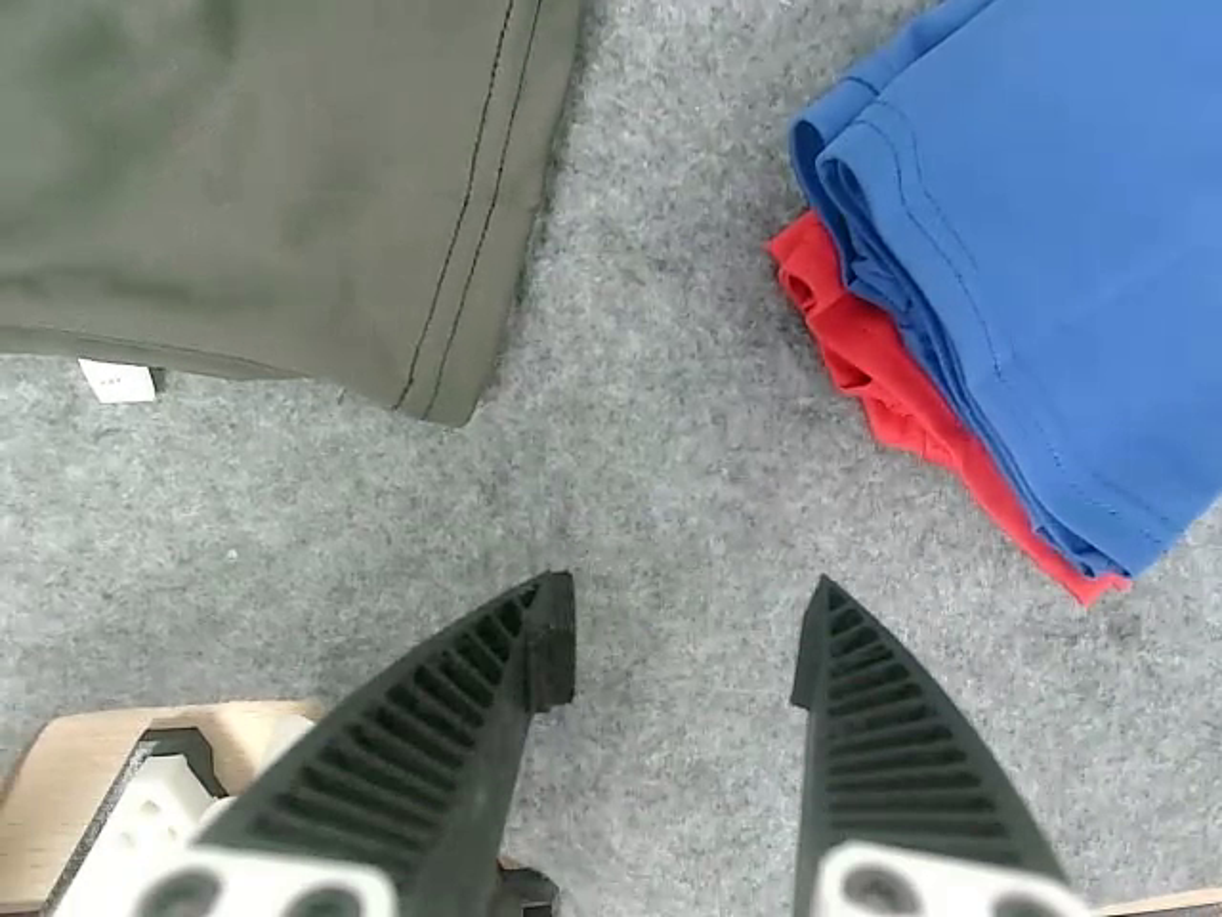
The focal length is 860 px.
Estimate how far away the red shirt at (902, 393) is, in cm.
25.1
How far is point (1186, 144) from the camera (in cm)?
22.8
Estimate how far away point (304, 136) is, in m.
0.219
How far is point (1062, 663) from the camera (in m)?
0.281
